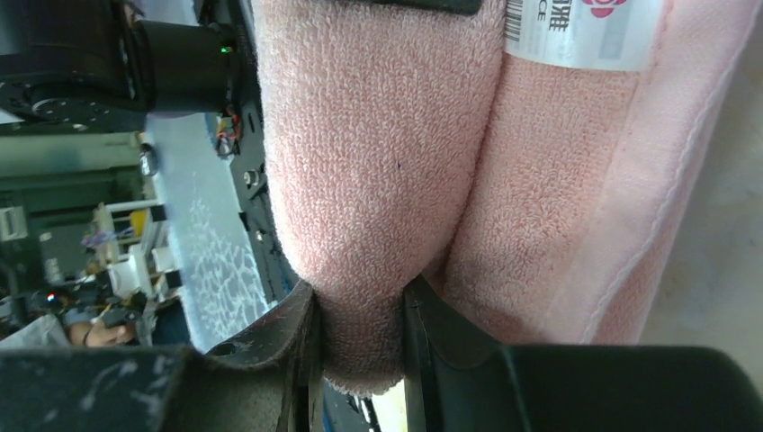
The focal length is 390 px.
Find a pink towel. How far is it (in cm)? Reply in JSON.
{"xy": [478, 166], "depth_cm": 11.3}
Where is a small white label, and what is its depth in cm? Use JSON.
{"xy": [610, 45], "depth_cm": 8.8}
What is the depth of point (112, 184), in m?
4.380
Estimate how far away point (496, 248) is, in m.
0.111
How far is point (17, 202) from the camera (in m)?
4.081
